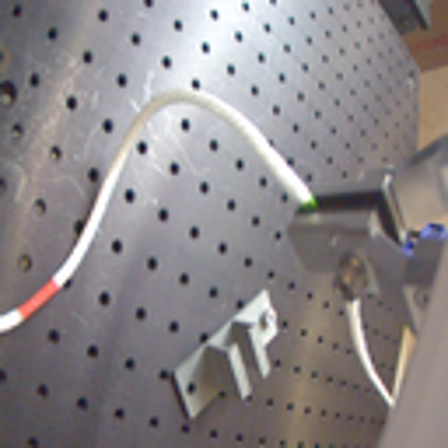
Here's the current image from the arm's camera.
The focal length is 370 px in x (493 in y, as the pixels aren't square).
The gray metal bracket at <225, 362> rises 29 mm from the work surface.
